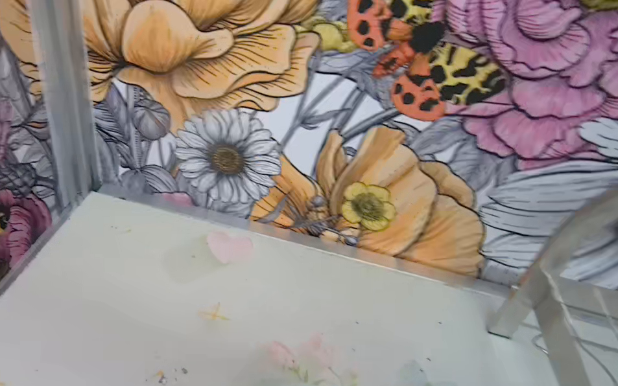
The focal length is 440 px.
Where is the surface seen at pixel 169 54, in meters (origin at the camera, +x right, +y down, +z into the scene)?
(-0.151, -0.139, 0.454)

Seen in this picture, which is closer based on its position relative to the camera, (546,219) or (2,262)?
(2,262)

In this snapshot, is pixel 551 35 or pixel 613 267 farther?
pixel 613 267

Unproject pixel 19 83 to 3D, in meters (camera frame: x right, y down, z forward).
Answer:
(-0.296, -0.107, 0.402)

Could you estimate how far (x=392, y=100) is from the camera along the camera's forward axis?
0.454 m

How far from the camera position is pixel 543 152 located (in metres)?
0.464

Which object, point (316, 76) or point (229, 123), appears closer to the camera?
point (316, 76)

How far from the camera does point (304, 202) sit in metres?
0.531

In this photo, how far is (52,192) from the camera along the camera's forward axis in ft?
1.628

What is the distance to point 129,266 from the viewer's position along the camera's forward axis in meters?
0.426

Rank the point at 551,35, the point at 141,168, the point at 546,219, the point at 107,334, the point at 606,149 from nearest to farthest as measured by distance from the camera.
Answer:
the point at 107,334
the point at 551,35
the point at 606,149
the point at 546,219
the point at 141,168

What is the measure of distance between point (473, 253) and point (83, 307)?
421mm

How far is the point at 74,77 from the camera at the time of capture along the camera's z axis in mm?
460

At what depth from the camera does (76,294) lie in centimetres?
38.3

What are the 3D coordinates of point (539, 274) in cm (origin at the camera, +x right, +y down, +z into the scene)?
(18.7, 6.6, 41.9)

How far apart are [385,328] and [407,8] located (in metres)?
0.271

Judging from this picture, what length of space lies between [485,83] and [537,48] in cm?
4.3

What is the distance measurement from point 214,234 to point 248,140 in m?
0.108

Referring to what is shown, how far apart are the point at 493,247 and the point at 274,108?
0.907ft

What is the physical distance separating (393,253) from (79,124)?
0.405 meters

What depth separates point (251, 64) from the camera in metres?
0.450

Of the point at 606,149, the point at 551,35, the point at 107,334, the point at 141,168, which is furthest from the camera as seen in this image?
the point at 141,168

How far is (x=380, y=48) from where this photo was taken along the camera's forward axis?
0.431m
